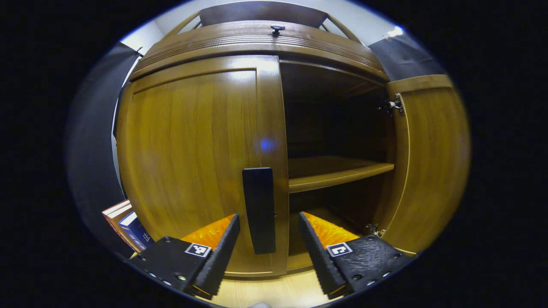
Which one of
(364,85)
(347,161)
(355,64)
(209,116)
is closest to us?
(209,116)

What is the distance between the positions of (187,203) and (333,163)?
309mm

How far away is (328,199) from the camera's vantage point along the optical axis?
55.5 centimetres

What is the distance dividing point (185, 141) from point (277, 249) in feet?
0.734

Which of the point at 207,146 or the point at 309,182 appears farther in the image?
the point at 309,182

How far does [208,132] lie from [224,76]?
86mm

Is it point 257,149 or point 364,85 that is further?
point 364,85

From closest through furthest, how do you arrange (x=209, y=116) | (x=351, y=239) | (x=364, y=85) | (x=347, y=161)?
(x=351, y=239), (x=209, y=116), (x=364, y=85), (x=347, y=161)

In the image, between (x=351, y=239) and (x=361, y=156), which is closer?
(x=351, y=239)

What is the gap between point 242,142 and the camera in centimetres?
15.4

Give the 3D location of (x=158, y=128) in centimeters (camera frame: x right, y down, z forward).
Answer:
(-15.1, -4.1, 13.3)

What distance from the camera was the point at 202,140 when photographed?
14.7 cm

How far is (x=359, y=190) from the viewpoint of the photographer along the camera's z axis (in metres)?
0.344

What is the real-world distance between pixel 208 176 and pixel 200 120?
7.7 centimetres

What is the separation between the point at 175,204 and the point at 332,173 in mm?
247

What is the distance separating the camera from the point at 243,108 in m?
0.151

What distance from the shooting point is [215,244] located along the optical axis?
0.079 m

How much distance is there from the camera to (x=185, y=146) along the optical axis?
14.3 cm

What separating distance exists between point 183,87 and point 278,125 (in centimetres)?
14.4

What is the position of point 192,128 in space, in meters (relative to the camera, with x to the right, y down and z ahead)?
(-0.096, -0.037, 0.143)

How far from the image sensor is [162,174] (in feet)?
0.459

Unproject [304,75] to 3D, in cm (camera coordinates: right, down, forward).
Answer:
(6.3, -17.7, 21.8)

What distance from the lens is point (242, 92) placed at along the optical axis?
0.149 meters
